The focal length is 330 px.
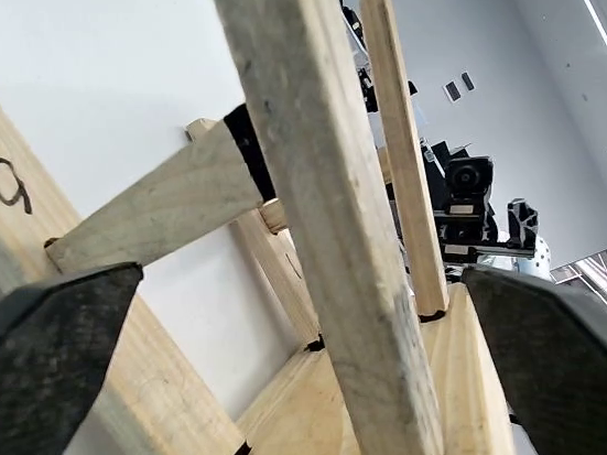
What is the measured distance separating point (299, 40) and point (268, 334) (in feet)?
0.80

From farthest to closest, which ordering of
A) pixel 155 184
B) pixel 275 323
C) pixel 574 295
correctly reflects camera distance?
pixel 275 323
pixel 155 184
pixel 574 295

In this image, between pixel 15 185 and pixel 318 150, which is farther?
pixel 15 185

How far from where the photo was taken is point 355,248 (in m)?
0.07

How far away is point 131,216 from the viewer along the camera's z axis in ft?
0.38

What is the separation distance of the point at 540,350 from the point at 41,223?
0.18 metres

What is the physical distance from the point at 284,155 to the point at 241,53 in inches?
0.97

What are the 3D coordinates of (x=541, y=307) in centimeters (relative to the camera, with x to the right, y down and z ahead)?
(4.7, 1.6, 6.6)

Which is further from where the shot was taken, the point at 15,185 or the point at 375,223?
the point at 15,185

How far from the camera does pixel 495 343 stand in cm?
7.8

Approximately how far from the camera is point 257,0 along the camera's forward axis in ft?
0.22

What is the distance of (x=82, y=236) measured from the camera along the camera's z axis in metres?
0.12

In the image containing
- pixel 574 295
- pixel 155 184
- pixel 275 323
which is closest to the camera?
pixel 574 295

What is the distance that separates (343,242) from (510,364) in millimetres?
46

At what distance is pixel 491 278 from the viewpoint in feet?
0.26

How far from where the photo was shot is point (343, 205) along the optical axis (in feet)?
0.23

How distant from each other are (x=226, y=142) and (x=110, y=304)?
53 millimetres

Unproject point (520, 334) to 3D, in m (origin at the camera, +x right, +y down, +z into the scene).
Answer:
(0.046, 0.023, 0.072)

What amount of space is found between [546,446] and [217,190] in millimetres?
100

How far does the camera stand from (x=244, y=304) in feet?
0.87

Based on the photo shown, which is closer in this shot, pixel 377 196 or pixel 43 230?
pixel 377 196

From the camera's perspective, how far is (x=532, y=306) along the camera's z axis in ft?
0.22

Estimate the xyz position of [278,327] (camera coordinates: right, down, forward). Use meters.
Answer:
(-0.022, 0.089, 0.289)
